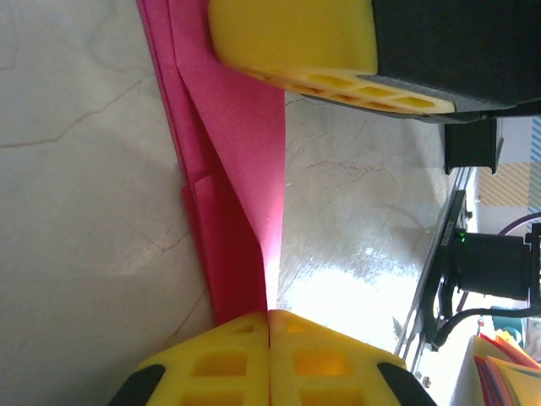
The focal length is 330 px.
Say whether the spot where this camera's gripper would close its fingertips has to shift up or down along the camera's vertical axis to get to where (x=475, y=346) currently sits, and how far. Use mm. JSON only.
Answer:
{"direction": "down", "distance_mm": 223}

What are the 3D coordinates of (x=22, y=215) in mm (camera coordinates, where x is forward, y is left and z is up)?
(54, 40, -2)

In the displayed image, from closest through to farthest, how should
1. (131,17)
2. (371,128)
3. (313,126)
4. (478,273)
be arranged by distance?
(131,17)
(313,126)
(371,128)
(478,273)

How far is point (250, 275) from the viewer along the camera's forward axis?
0.303ft

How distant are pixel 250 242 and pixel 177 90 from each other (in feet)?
0.14

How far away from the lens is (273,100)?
9.8 centimetres

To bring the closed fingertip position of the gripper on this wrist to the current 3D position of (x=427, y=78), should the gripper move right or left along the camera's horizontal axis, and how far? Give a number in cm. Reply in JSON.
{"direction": "right", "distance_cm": 3.1}

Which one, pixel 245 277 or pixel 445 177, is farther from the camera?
pixel 445 177

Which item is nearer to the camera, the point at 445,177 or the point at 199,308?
the point at 199,308

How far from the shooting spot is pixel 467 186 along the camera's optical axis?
1.595 ft

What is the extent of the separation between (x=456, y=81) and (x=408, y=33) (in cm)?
1.4

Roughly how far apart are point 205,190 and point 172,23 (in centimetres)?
3.8

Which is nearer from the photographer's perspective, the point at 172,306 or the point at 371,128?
the point at 172,306

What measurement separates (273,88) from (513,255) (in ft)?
1.02

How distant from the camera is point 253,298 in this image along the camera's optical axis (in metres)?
0.09

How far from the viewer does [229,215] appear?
87 mm

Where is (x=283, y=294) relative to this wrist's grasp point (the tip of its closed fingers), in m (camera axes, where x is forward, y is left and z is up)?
(0.022, -0.005, 0.004)

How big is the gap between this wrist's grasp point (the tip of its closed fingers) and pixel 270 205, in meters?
0.04

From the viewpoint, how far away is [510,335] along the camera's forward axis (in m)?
0.61

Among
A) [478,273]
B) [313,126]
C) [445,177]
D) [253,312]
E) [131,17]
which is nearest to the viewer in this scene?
[131,17]

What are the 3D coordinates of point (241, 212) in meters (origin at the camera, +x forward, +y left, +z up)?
(0.091, 0.007, -0.002)

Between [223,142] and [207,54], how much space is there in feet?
0.07

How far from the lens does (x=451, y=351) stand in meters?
0.42

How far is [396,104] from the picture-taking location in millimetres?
89

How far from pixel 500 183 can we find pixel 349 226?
1.898ft

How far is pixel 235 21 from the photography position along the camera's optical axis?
7.4 cm

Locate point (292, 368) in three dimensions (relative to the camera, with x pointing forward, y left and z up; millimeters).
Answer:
(63, -5, -31)
